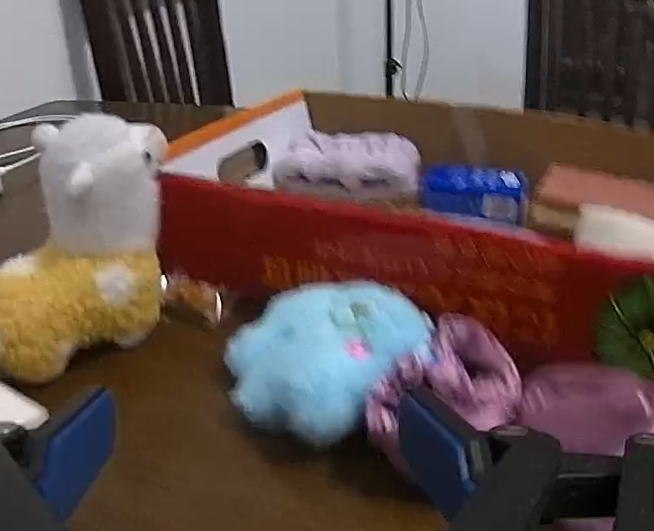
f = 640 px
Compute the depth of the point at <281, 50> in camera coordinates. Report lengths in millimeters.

1637 millimeters.

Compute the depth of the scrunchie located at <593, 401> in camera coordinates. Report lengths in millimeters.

198 millimeters.

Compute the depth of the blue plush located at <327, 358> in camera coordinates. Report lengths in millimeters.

250 millimeters.

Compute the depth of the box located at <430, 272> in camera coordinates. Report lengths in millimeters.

295 millimeters.

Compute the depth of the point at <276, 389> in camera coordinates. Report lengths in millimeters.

251 millimeters.

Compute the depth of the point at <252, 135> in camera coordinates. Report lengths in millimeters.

461 millimeters.

